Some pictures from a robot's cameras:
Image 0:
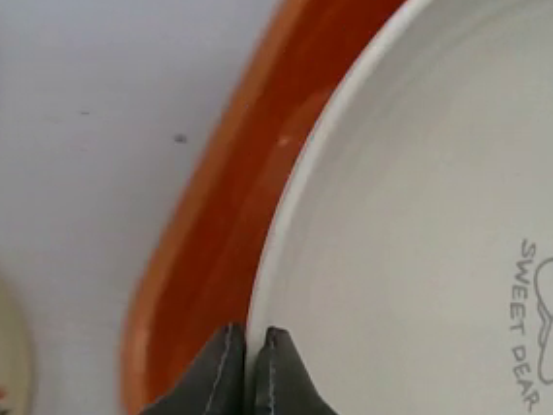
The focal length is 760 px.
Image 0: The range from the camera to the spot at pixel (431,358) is 18.0 centimeters.
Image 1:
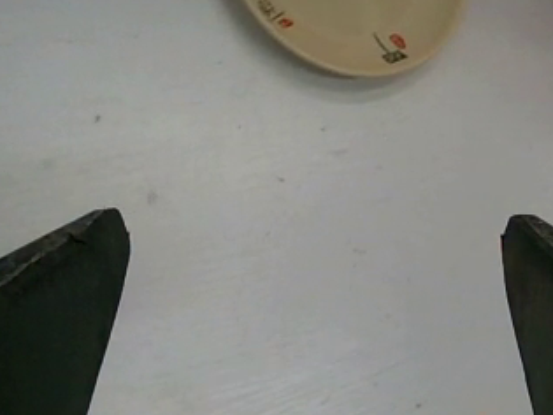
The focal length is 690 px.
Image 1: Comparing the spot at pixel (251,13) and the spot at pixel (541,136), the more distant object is the spot at pixel (541,136).
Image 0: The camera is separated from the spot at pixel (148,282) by 25.0 centimeters.
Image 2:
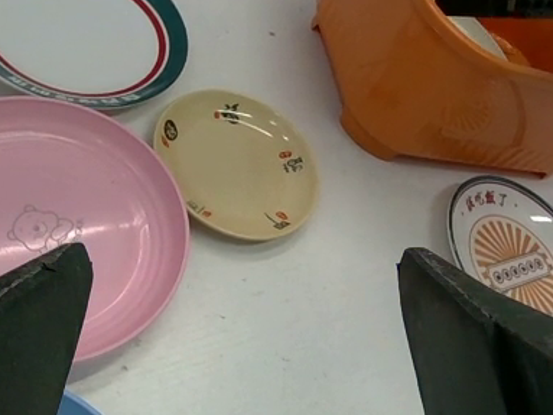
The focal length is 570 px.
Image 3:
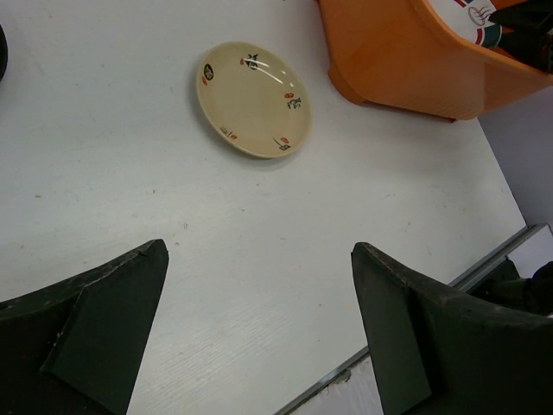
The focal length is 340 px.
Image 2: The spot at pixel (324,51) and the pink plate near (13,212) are 38.8 centimeters apart.
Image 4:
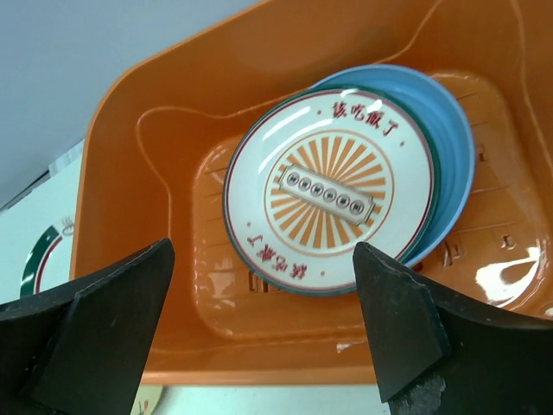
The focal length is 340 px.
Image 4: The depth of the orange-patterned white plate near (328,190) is 31.7 centimeters.
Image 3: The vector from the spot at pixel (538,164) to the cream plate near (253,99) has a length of 60.9 centimeters.
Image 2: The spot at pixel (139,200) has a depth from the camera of 43.7 centimeters.
